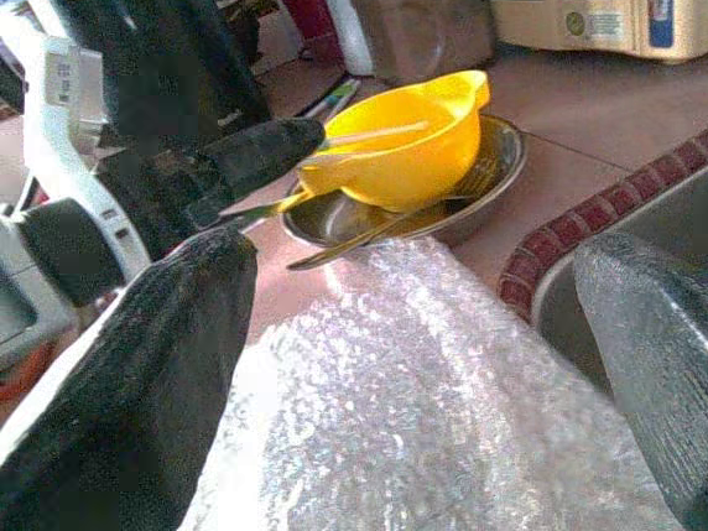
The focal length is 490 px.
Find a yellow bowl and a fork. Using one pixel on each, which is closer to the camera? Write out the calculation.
Yellow bowl: pixel (400, 171), depth ≈ 28.2 cm
Fork: pixel (479, 177), depth ≈ 31.3 cm
Depths: 28.2 < 31.3
Answer: yellow bowl
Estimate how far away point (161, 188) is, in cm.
21.9
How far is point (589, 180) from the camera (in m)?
0.30
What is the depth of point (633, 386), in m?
0.08
